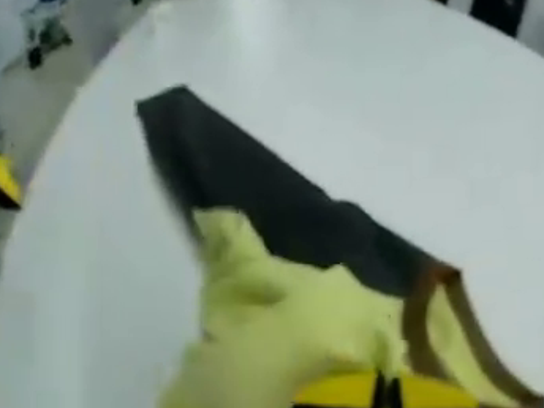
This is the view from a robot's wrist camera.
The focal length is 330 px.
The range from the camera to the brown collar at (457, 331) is 8 inches.
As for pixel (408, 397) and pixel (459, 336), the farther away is pixel (459, 336).
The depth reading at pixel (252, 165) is 14 inches.
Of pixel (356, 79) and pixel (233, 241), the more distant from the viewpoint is pixel (356, 79).
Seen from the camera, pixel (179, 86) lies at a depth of 20 inches.
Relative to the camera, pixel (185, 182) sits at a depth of 13 inches.
